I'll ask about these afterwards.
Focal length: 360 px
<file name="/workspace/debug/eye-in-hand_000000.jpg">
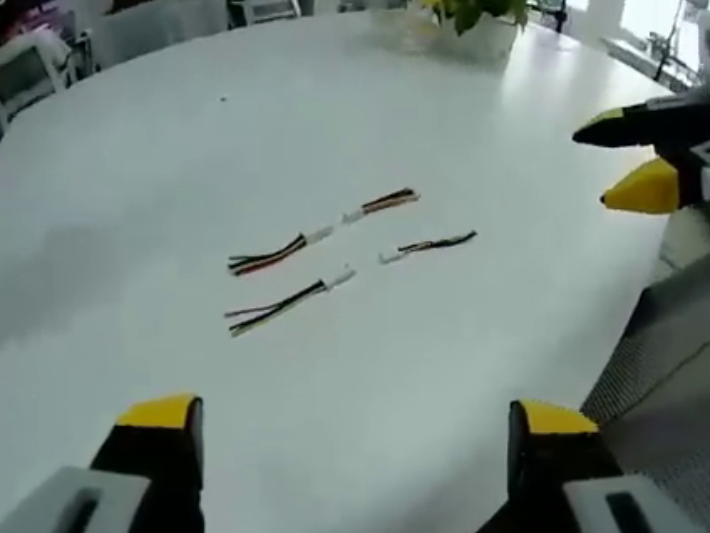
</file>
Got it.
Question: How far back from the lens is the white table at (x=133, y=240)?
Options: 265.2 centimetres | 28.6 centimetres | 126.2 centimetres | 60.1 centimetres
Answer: 28.6 centimetres

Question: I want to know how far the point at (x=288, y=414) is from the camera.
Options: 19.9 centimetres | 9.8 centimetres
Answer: 19.9 centimetres

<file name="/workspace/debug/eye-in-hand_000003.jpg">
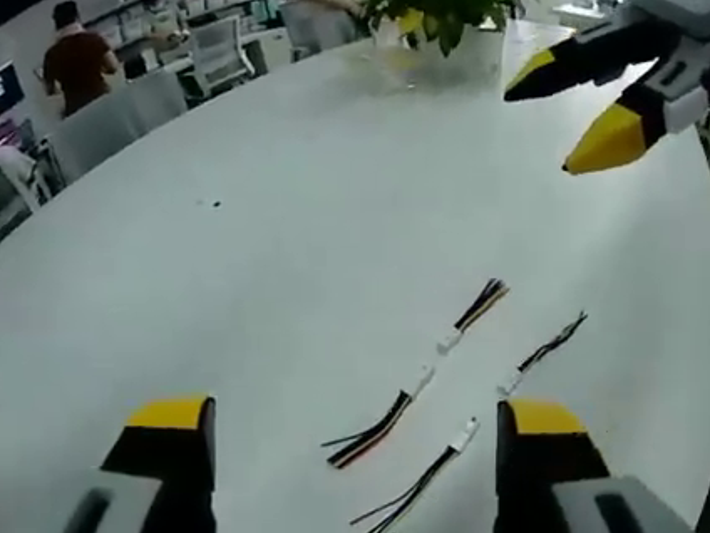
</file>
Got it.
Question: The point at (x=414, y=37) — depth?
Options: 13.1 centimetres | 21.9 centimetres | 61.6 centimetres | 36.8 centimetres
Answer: 61.6 centimetres

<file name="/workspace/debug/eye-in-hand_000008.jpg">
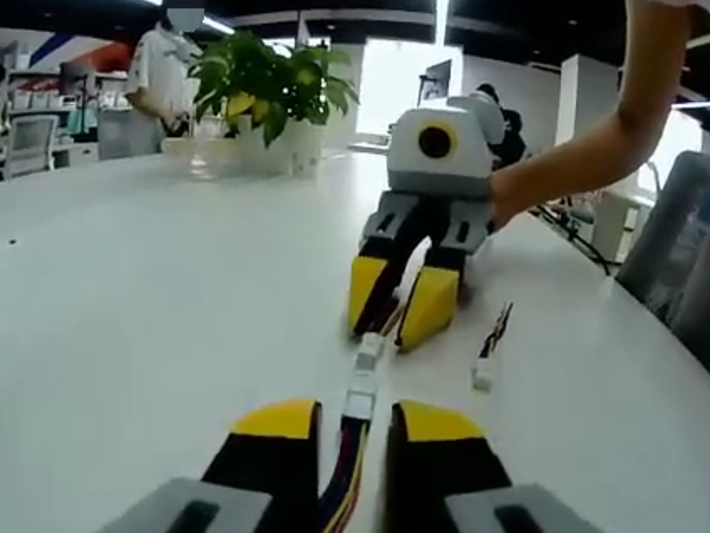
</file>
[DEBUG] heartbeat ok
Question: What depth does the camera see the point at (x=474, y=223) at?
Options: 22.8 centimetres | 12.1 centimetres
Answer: 22.8 centimetres

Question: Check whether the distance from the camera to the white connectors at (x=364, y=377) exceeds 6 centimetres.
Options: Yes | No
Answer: Yes

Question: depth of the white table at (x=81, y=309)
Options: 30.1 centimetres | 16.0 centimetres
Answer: 16.0 centimetres

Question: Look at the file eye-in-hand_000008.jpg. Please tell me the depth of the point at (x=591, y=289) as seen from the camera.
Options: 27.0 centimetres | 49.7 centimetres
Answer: 27.0 centimetres

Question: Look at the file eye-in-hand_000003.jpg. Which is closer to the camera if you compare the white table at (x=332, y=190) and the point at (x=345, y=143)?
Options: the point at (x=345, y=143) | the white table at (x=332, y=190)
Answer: the white table at (x=332, y=190)

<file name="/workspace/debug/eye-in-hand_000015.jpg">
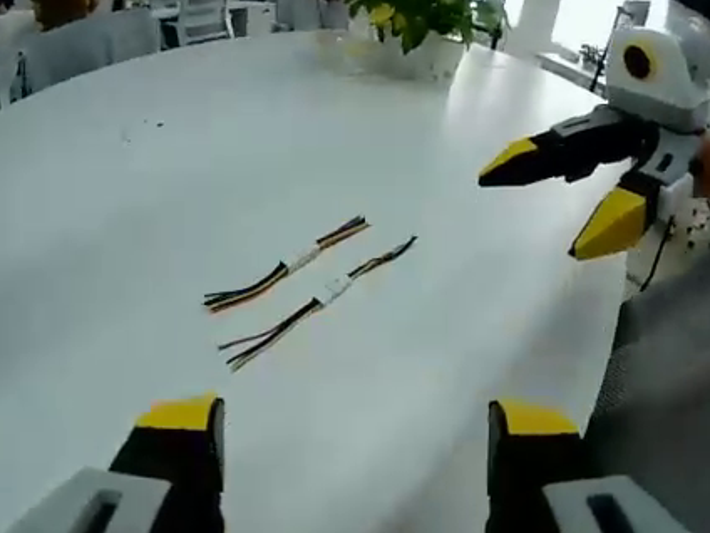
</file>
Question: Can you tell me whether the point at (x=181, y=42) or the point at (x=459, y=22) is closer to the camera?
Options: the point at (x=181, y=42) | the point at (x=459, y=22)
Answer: the point at (x=459, y=22)

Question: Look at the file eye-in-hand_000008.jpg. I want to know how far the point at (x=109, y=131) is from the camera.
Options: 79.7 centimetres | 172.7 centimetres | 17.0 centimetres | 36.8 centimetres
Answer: 172.7 centimetres

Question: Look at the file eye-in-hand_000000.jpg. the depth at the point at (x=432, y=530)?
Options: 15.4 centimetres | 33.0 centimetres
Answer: 15.4 centimetres

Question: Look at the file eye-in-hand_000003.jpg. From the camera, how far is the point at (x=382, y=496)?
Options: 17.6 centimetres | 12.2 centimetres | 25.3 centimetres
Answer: 17.6 centimetres

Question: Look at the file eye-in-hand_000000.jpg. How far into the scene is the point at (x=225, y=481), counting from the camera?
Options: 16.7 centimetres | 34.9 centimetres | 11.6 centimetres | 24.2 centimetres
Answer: 16.7 centimetres

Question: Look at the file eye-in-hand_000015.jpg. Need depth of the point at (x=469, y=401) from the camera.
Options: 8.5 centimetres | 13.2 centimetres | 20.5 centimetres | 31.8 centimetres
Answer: 20.5 centimetres

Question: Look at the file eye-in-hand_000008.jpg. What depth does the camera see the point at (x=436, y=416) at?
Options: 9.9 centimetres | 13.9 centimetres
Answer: 9.9 centimetres

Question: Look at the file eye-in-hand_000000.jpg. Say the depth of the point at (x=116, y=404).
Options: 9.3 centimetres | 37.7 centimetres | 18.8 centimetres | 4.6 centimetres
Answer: 18.8 centimetres

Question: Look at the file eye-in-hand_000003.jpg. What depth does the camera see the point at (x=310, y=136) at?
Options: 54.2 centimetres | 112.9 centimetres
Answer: 54.2 centimetres

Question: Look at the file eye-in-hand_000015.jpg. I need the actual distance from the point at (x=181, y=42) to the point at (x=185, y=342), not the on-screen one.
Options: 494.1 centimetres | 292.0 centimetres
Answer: 292.0 centimetres

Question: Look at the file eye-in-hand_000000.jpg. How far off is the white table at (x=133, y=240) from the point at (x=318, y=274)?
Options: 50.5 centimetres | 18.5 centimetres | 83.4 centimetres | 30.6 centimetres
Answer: 18.5 centimetres

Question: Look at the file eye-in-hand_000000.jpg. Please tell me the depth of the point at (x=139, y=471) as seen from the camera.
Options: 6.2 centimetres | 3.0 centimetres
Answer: 6.2 centimetres

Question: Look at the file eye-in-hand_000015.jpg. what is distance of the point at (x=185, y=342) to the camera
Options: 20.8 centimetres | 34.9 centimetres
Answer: 20.8 centimetres

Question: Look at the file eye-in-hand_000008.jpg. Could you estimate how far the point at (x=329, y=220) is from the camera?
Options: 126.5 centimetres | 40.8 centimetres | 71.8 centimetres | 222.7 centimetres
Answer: 40.8 centimetres

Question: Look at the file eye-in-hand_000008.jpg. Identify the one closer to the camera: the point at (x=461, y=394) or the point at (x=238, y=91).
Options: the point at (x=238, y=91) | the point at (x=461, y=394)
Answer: the point at (x=461, y=394)

